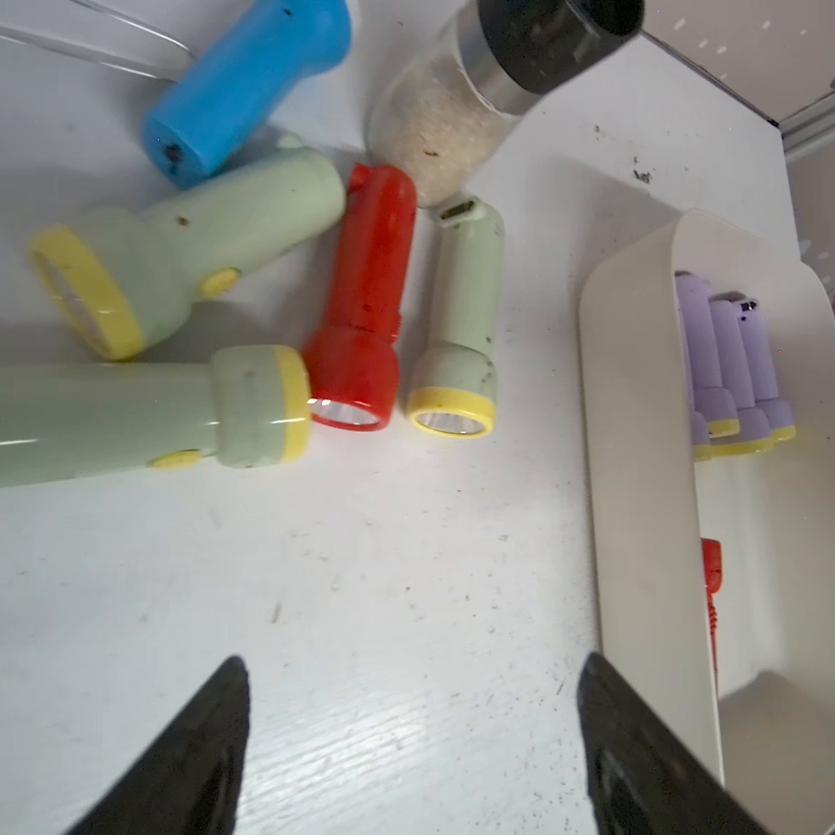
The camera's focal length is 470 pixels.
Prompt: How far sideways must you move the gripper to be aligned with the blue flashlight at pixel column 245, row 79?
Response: That's 0.068 m left.

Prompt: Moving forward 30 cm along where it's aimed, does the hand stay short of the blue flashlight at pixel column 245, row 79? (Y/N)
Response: N

